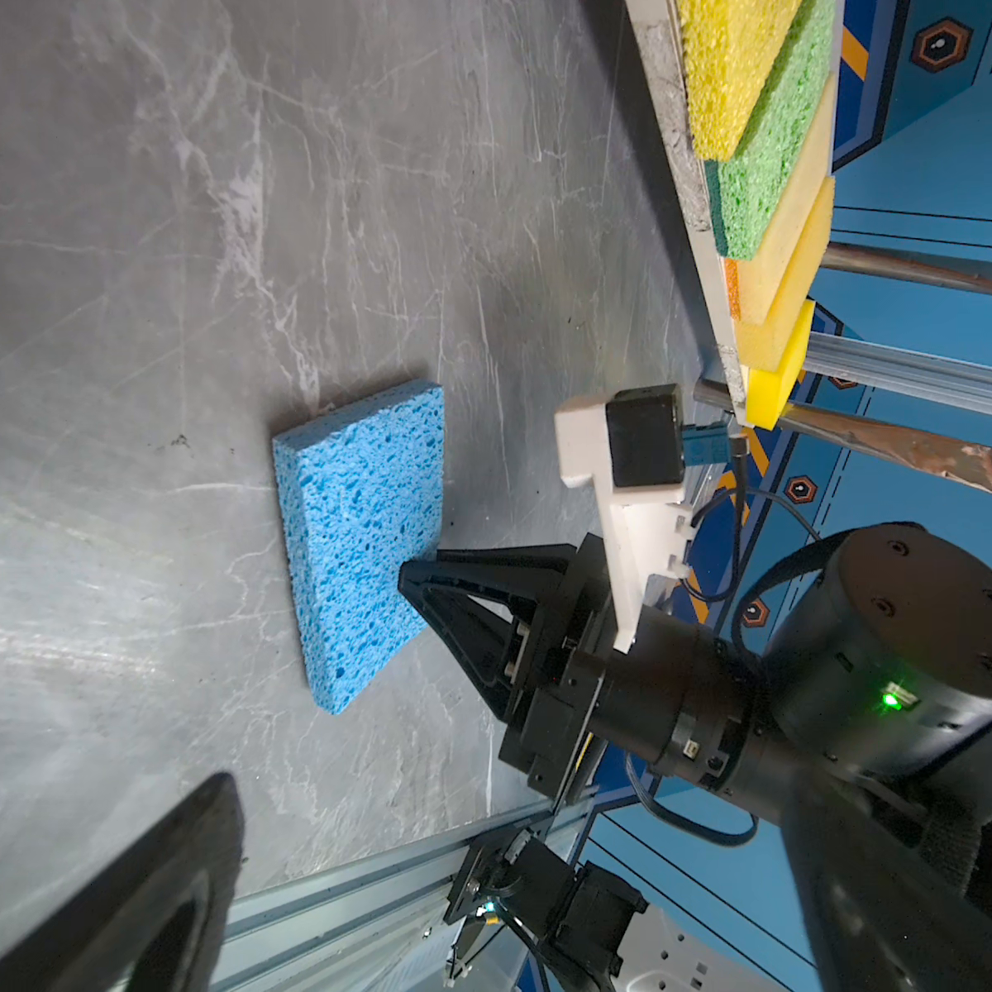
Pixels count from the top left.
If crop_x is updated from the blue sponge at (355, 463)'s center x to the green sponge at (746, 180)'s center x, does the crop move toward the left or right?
Right
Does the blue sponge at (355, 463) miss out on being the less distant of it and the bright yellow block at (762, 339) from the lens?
No
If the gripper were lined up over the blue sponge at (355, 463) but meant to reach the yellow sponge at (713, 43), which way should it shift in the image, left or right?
Right
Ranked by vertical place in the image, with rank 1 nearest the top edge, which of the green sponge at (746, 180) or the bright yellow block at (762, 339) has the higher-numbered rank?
The bright yellow block
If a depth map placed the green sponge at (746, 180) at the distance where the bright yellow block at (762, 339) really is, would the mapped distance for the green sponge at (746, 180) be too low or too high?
Too high
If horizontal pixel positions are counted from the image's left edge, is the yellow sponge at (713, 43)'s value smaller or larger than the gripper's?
Larger
